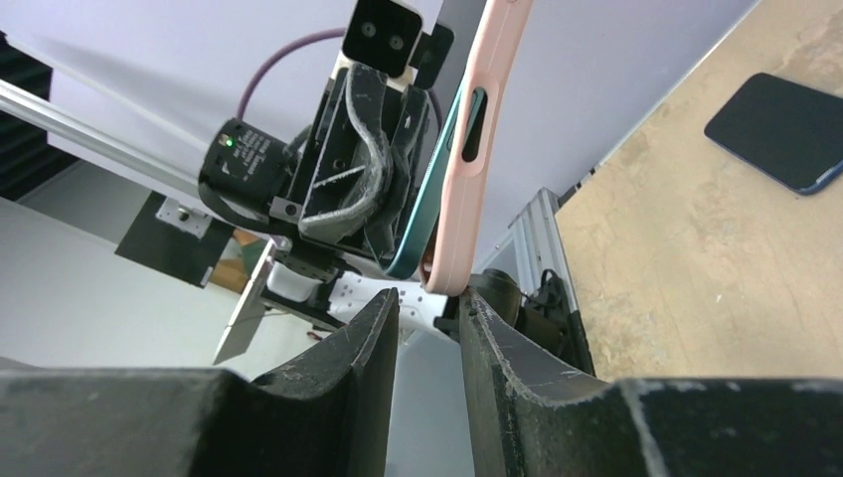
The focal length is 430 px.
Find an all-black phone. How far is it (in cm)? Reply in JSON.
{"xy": [786, 130], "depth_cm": 36.1}
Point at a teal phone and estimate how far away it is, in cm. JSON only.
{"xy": [428, 223], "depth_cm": 13.4}
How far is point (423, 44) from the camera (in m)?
0.267
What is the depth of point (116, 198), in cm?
317.3
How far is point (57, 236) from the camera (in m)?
2.686
